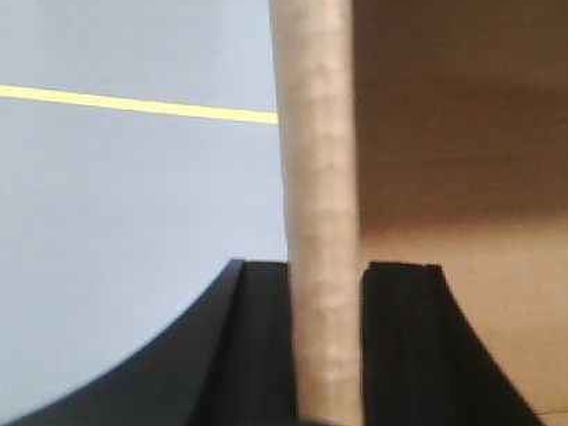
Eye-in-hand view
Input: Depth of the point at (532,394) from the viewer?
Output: 0.315 metres
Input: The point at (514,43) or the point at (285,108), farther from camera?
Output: the point at (514,43)
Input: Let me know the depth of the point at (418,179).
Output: 0.303 metres
